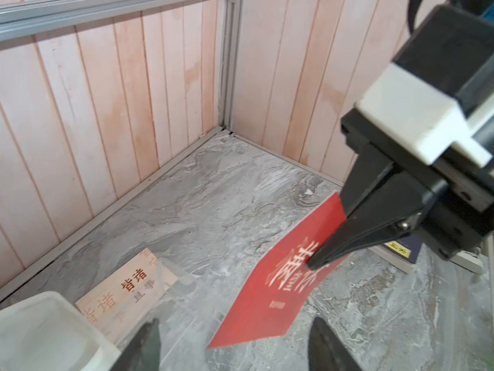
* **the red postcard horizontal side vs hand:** right
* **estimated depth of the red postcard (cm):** 19.5
